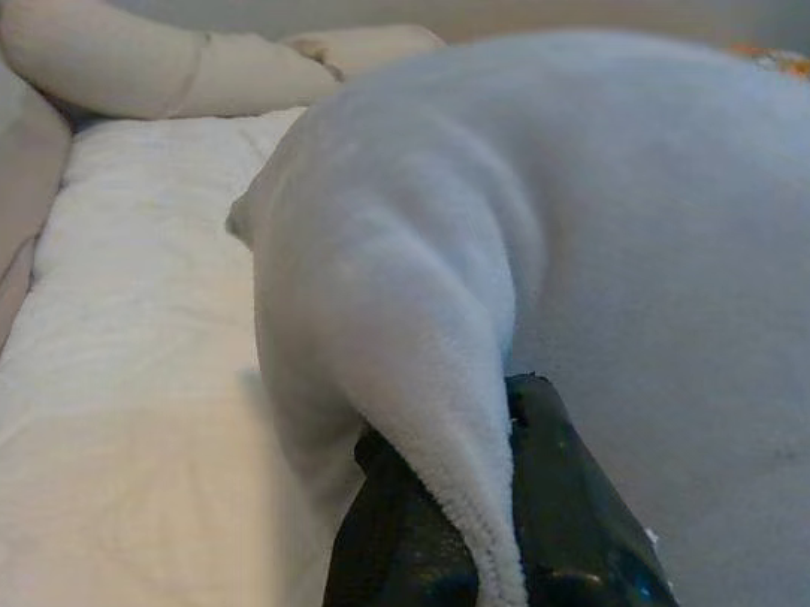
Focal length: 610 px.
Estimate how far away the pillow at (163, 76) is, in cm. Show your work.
True size: about 14.3 cm
Endpoints: (154, 119), (174, 27)
Size in pixels = sqrt((174 - 154)^2 + (119 - 27)^2) = 94 px
Distance = focal length * true size / size in pixels = 610 * 14.3 / 94 = 92.8 cm
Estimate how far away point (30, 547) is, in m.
0.330
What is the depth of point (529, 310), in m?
0.101
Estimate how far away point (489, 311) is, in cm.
8.4
